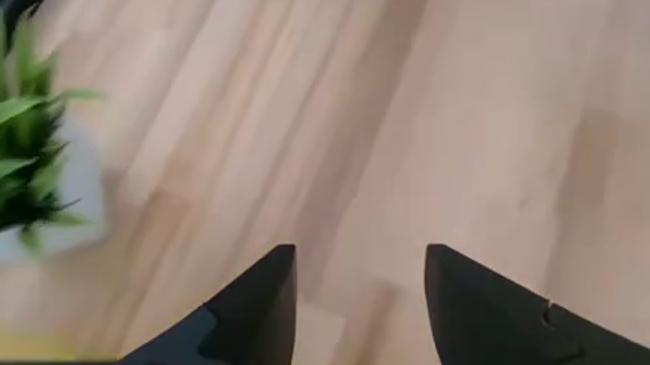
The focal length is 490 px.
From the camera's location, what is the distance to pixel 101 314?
283 mm

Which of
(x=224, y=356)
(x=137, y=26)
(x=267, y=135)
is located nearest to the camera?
(x=224, y=356)

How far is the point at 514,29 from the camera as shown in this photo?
12.74 inches

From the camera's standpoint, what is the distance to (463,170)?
295 mm

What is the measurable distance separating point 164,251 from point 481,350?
0.249 metres

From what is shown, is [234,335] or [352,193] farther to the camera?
[352,193]

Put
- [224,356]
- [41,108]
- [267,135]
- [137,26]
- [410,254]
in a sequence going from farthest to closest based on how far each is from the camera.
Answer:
[137,26]
[267,135]
[410,254]
[41,108]
[224,356]

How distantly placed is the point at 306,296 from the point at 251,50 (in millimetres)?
172

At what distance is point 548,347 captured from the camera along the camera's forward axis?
61mm

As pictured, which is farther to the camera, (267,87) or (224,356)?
(267,87)

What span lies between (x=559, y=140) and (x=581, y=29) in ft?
0.272

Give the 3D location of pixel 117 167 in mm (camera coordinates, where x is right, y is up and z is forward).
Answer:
(-135, 10, 313)

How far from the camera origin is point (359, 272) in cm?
27.9

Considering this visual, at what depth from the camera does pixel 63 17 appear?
1.178 ft

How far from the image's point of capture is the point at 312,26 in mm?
338

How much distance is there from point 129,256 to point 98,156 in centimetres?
7.2

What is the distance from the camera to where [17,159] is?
0.196 meters

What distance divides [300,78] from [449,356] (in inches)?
10.17

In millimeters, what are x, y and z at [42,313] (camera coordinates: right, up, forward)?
(-168, -78, 285)

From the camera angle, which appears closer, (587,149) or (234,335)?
(234,335)

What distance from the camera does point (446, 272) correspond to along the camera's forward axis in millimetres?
88

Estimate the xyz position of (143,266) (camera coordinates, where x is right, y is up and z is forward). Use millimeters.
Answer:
(-109, -51, 290)

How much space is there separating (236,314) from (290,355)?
2.6 centimetres
